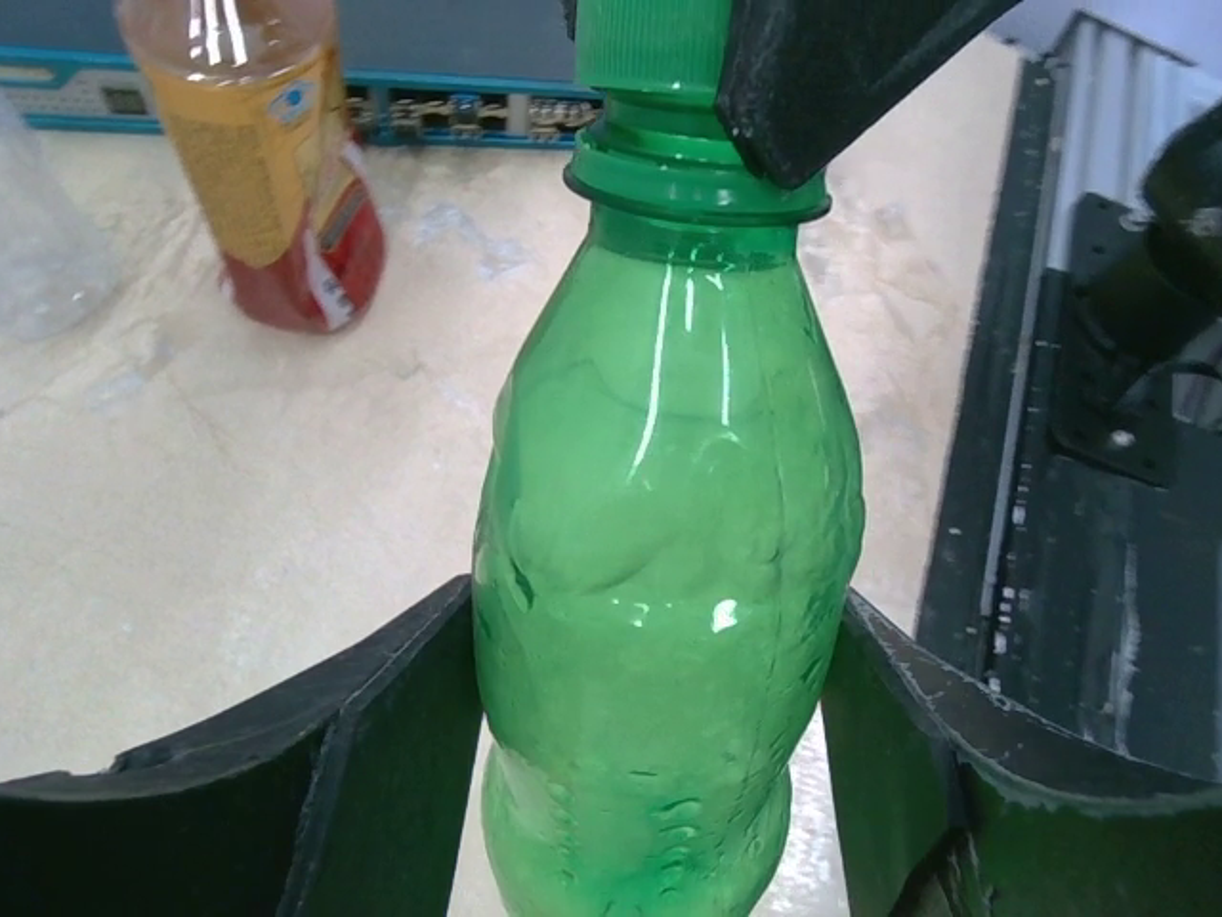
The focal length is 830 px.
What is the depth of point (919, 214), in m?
0.495
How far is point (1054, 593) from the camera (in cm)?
39.5
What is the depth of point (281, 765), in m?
0.072
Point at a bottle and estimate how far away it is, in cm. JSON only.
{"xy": [667, 535], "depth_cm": 10.0}
